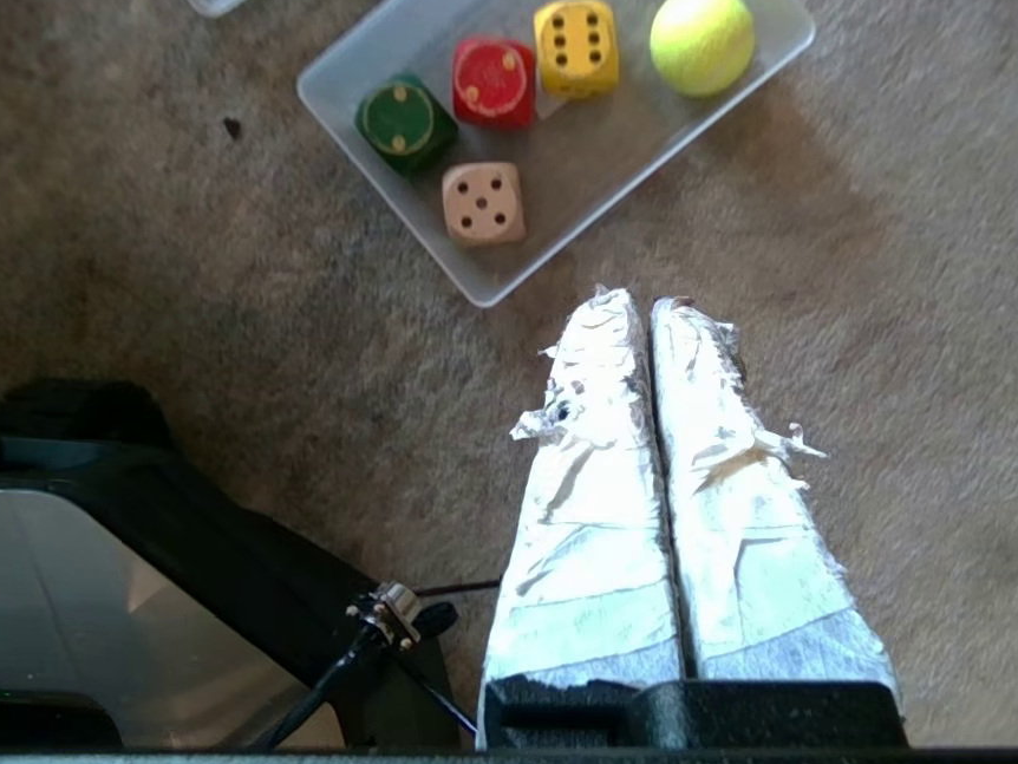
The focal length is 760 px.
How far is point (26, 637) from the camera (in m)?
0.32
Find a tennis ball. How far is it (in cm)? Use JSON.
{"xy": [702, 38], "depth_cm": 46.7}
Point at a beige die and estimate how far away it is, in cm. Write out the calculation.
Location: (482, 203)
Edge pixels: (477, 163), (487, 245)
Span in the image = √((487 − 477)² + (245 − 163)²) = 83 px
Real span ≈ 5.3 cm
Depth = focal length × real span / span in the image = 760 × 5.3 / 83 = 48.5 cm
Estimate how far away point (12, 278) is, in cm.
55.3
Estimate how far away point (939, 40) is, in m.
0.53
